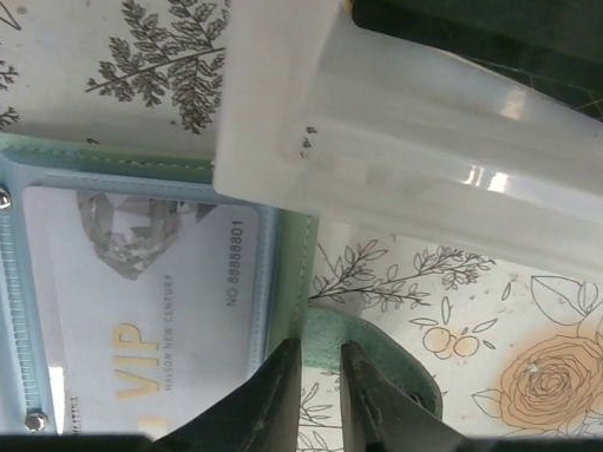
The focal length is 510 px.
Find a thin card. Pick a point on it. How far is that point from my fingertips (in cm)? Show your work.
Where the fingertips would meet: at (319, 352), depth ≈ 14.9 cm
Thin card: at (142, 259), depth ≈ 12.7 cm
Ahead = object depth − fingertip depth = 12.7 − 14.9 = -2.2 cm
Right of the fingertips ≈ -4.4 cm
Down from the fingertips ≈ -2.6 cm
Straight-line distance = √(ahead² + right² + down²) = √((-2.2)² + (-4.4)² + (-2.6)²) = 5.6 cm
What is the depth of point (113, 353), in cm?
13.9
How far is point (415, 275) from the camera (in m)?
0.15
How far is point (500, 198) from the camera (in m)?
0.09
